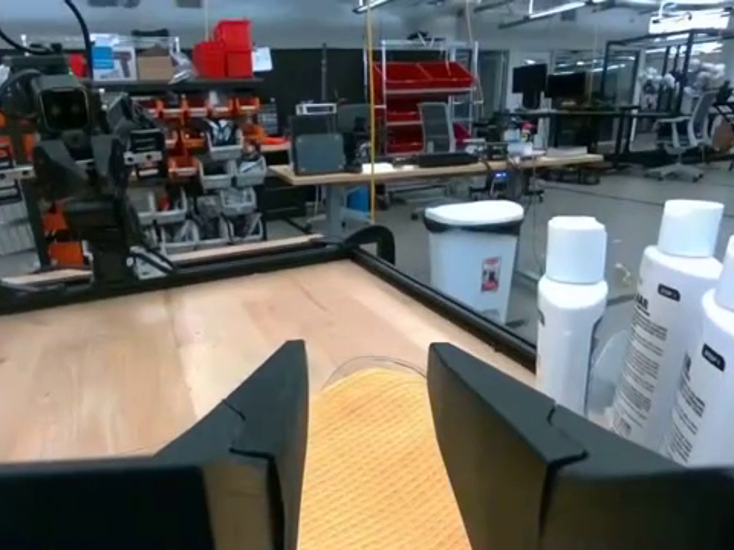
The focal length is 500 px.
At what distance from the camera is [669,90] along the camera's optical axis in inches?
221.75

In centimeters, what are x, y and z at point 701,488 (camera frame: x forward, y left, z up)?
(4.2, -2.7, -1.8)

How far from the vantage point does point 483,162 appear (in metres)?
2.663

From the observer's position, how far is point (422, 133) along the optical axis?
473.5 centimetres

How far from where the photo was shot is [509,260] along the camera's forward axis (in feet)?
7.676

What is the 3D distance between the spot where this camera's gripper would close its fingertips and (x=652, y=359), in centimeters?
24.6

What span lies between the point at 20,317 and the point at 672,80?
6.605 metres

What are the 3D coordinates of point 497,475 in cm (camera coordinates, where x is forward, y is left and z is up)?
(7.7, -2.0, -3.1)

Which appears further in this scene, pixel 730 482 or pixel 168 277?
pixel 168 277

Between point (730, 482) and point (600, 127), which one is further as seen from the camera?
point (600, 127)

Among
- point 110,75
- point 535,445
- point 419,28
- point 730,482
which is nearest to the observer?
point 730,482

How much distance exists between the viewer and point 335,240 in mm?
840

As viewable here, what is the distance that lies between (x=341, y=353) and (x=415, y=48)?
531.7cm

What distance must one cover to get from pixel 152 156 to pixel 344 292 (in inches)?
11.76

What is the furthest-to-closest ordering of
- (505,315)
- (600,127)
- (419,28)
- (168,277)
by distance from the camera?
(600,127), (419,28), (505,315), (168,277)

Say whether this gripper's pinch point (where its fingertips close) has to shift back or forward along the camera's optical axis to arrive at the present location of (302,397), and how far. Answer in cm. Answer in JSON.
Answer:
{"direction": "back", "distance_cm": 2.8}

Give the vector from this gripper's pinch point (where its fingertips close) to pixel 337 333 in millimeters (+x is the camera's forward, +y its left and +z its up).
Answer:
(442, 36, -47)

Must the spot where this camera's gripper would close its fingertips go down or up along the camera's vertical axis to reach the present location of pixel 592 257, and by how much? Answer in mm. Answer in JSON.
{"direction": "up", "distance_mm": 27}

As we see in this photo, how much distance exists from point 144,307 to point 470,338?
41.7cm

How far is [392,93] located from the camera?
476.2cm

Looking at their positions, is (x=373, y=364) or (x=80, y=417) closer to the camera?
(x=80, y=417)

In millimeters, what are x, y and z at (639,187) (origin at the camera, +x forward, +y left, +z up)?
(5512, -2904, 940)

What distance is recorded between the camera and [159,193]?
86.62 inches

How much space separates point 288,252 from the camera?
814 mm

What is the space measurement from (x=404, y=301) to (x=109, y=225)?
0.415m

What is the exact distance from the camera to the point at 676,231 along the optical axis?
28.4 centimetres

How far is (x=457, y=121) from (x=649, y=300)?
15.110 feet
